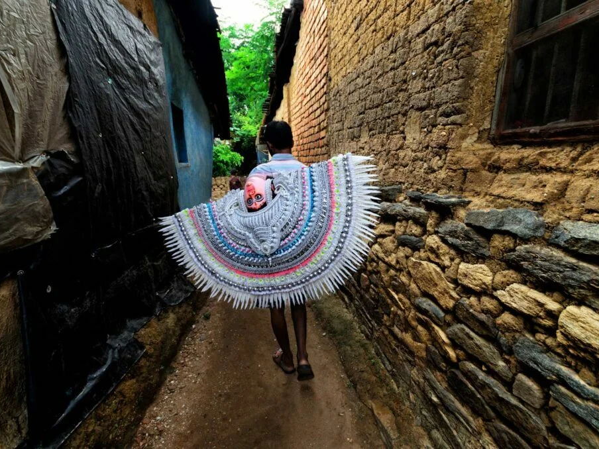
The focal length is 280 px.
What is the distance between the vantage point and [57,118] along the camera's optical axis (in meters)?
1.45

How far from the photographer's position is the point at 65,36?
1519mm

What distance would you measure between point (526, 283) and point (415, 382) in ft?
3.62

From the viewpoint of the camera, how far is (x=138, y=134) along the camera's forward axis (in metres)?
2.28

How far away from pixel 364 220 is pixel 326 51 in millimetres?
2762

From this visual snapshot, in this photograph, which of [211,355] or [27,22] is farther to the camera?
[211,355]

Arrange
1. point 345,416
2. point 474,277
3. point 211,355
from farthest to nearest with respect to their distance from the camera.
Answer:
point 211,355 > point 345,416 > point 474,277

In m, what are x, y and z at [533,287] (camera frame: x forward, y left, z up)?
(1.05, -0.93, -0.25)

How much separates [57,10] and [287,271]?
5.92ft

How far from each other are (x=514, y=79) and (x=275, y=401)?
2441mm

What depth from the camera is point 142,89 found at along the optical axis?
245 cm

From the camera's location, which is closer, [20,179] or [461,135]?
[20,179]

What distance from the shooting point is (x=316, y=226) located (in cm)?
158

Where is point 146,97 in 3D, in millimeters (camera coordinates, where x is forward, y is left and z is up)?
(2494, 1326, 1103)

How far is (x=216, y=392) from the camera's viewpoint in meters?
2.17

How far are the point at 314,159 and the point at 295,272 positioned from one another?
8.83 feet

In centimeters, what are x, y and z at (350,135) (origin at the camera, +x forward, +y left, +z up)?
(280, -52, 90)

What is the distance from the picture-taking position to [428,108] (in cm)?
166

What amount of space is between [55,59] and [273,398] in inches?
96.2

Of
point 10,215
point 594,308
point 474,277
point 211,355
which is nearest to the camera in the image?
point 594,308

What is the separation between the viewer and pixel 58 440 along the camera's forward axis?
1.35 meters

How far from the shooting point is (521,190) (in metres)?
1.12
